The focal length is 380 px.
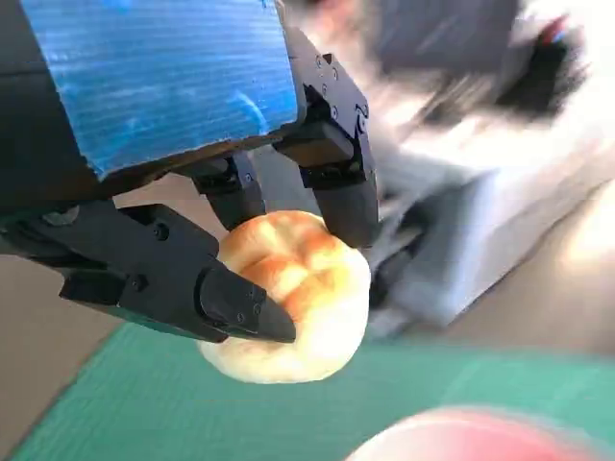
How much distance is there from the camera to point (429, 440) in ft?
0.722

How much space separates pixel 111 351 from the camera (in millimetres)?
381

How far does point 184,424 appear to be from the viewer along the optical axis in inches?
12.22

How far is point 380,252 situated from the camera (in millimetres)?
1164

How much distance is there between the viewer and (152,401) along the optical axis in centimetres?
32.9

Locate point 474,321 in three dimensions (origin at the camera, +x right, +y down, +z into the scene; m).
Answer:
(0.639, 0.336, 1.427)

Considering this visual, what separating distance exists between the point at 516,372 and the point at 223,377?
294 millimetres

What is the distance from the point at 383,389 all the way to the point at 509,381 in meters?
0.129

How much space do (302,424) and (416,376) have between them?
12.6cm

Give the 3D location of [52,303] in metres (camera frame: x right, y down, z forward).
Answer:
(-0.302, 0.085, 0.445)

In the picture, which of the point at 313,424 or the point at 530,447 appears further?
the point at 313,424

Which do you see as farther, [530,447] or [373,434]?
[373,434]

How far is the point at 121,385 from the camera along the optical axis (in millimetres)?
344

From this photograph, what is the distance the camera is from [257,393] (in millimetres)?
343

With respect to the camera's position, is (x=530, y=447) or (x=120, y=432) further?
(x=120, y=432)

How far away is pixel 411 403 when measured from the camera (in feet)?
1.123

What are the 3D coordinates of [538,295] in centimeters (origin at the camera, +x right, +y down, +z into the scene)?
(98.8, 26.5, 159.0)

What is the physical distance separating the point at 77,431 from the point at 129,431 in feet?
0.136

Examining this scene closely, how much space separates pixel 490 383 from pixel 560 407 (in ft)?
0.199

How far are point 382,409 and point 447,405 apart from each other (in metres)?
0.061

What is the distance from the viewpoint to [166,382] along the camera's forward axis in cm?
34.8
